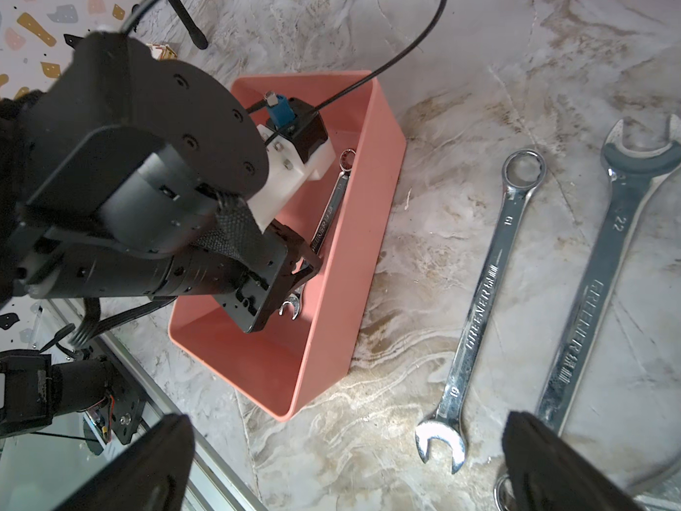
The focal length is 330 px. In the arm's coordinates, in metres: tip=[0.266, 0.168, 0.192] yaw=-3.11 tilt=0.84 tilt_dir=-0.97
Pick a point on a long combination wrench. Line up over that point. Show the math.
Long combination wrench: pixel (637, 170)
Going straight down, the gripper lands at: (475, 362)
Offset right in the image ≈ 0.107 m
Offset up in the image ≈ 0.115 m
Image right, in the arm's axes = (cos(yaw), sin(yaw)) = (cos(-3.11), sin(-3.11)) = (-1.000, -0.032)
Image up, in the arm's axes = (-sin(yaw), cos(yaw)) = (0.032, -1.000)
Move = offset right × image right + offset up × image up = 0.107 × (-1.000, -0.032) + 0.115 × (0.032, -1.000) = (-0.103, -0.118) m
New position = tip + move = (0.266, 0.168) + (-0.103, -0.118) = (0.163, 0.050) m
Distance to move = √((-0.103)² + (-0.118)²) = 0.157 m
Lined up to begin with (within 0.02 m)? 0.157 ≥ 0.02, so no
